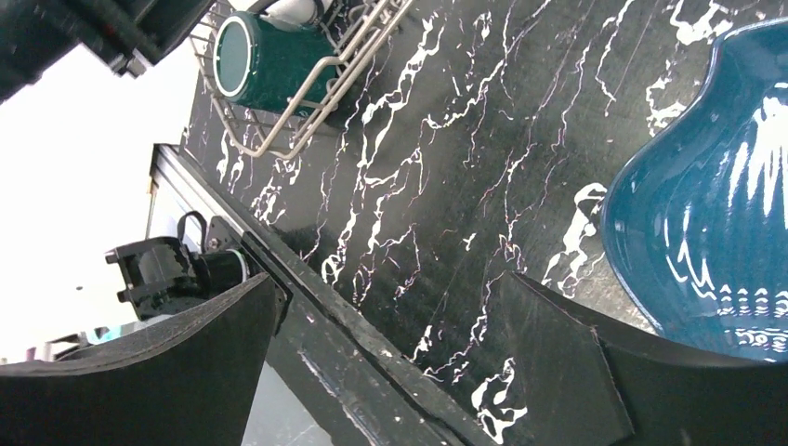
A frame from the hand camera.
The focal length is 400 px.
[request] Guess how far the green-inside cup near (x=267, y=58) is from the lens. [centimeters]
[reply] approximately 34.7 centimetres
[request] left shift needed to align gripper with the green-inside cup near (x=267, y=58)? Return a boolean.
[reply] true
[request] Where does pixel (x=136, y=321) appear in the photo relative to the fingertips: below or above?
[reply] below
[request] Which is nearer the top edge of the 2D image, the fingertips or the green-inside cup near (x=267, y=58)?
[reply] the green-inside cup near (x=267, y=58)
